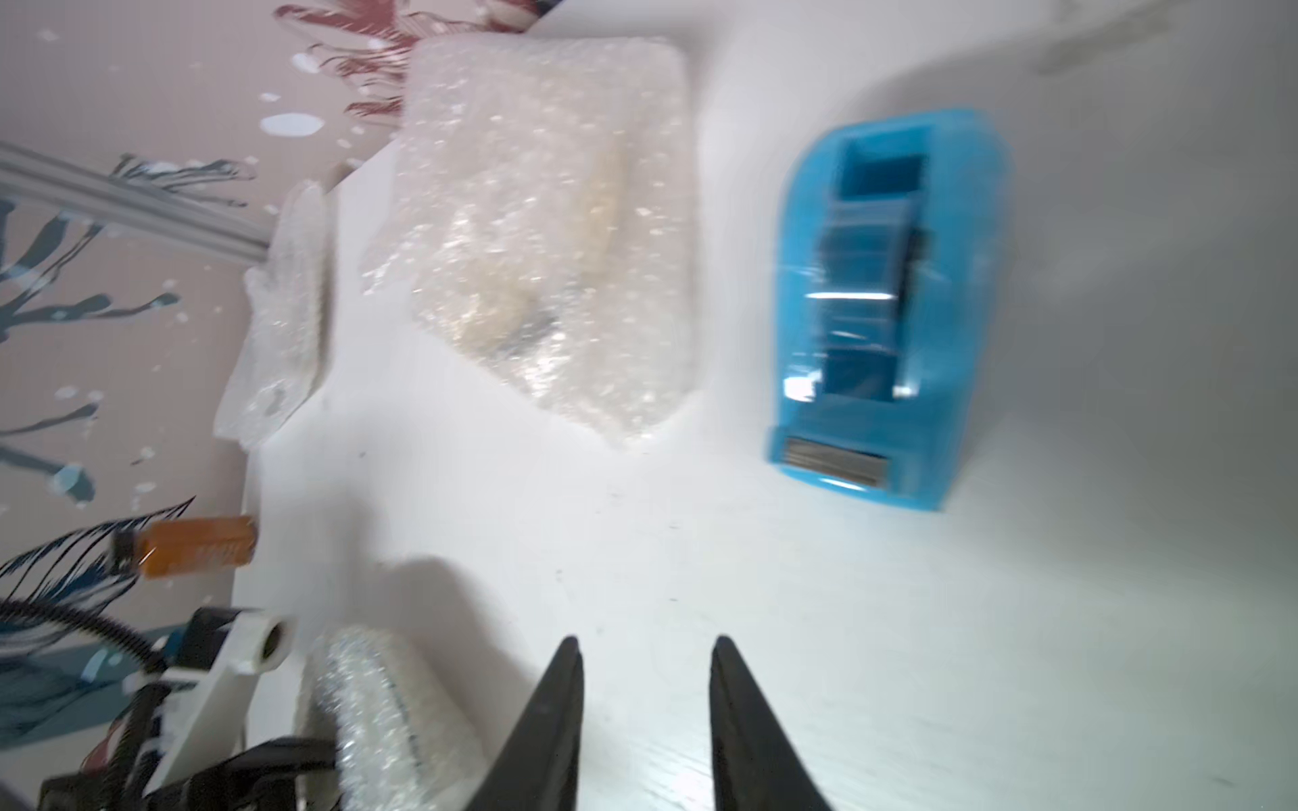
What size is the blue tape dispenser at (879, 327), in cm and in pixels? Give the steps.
Real size ≈ 9.3 cm
Endpoints: (861, 498), (903, 117)
Size in the image = sqrt((903 - 861)^2 + (498 - 117)^2) = 383 px
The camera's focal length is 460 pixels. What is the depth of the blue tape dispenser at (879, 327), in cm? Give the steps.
Depth = focal length * real size / size in the image = 460 * 9.3 / 383 = 11.2 cm
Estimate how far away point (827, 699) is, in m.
0.150
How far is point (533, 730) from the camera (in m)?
0.069
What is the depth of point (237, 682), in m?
0.278
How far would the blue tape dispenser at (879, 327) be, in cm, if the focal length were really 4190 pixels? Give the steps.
Depth = focal length * real size / size in the image = 4190 * 9.3 / 383 = 101.7 cm
